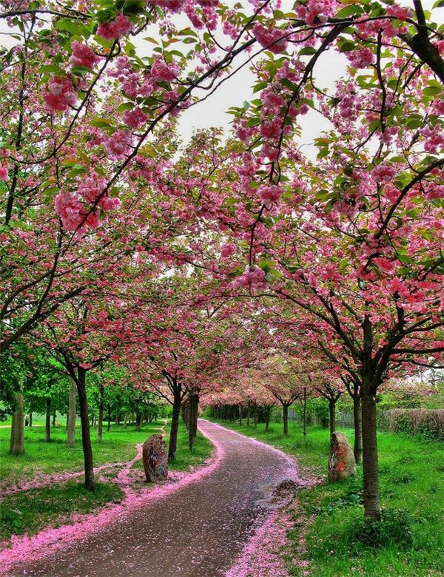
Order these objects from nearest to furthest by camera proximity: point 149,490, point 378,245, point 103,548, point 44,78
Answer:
point 44,78, point 378,245, point 103,548, point 149,490

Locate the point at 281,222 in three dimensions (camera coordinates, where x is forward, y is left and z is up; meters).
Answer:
(6.46, -0.96, 1.07)

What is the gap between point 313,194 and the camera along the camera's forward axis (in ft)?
20.7

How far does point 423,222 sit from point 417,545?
5053 millimetres

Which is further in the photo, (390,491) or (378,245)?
(390,491)

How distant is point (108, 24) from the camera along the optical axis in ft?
7.45

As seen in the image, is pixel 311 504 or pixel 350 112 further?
pixel 311 504

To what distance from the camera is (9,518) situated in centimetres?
788

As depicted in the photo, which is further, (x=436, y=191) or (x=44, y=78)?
(x=436, y=191)

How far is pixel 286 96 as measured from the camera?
122 inches

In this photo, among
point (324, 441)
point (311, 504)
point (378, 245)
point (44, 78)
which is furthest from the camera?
point (324, 441)

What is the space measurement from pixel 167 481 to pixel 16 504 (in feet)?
17.2

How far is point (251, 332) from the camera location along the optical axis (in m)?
12.6

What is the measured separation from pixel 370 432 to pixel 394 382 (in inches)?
475

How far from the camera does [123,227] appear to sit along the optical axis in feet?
21.9

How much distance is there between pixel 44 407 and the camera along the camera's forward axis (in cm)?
2814

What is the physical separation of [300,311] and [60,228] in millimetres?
5600

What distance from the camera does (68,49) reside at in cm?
253

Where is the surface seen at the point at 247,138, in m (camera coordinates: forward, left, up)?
(3.76, -0.24, 1.41)

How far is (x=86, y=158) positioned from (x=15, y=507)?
30.1ft

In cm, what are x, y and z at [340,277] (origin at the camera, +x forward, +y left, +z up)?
(695, -205, 19)

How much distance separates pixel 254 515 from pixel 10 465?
10.8 metres

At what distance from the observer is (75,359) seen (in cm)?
1091
